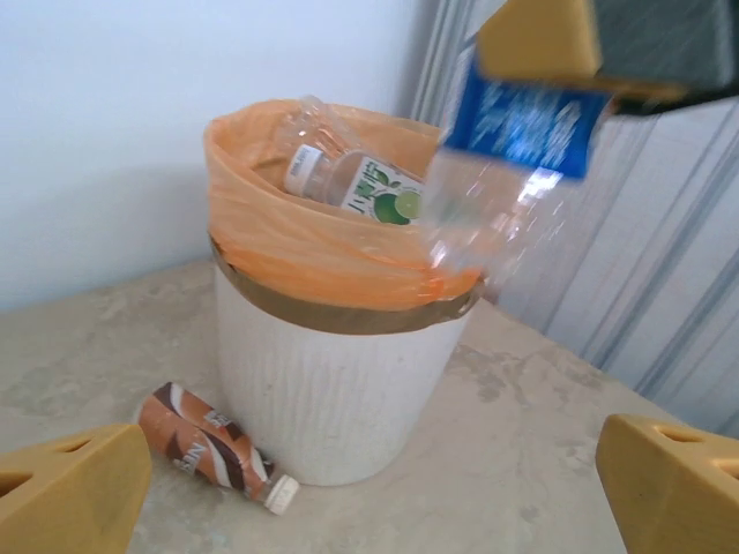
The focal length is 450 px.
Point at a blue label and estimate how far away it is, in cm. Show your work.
Position in the image: (532, 126)
Edge pixels: (459, 99), (589, 140)
Size in pixels = √((589 − 459)² + (140 − 99)²) = 136 px
True size ≈ 4.7 cm
Depth = focal length × true size ÷ size in pixels = 450 × 4.7 ÷ 136 = 15.6 cm
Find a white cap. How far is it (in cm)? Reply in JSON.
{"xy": [285, 487], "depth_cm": 40.2}
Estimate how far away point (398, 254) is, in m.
0.280
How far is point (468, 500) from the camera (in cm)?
46.3
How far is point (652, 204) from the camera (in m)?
0.650
